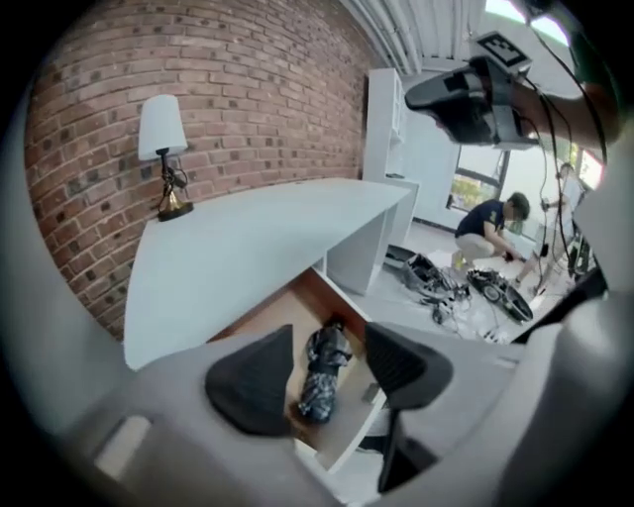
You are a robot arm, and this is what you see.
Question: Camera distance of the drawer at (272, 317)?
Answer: 34.6 centimetres

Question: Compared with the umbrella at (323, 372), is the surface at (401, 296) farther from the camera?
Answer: yes

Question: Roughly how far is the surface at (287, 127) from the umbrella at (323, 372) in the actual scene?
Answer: 104.0 centimetres

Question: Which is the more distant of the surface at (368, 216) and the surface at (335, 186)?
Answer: the surface at (335, 186)

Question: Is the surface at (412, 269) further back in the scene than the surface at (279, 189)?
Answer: yes

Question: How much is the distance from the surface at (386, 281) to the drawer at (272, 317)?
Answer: 104.6 centimetres

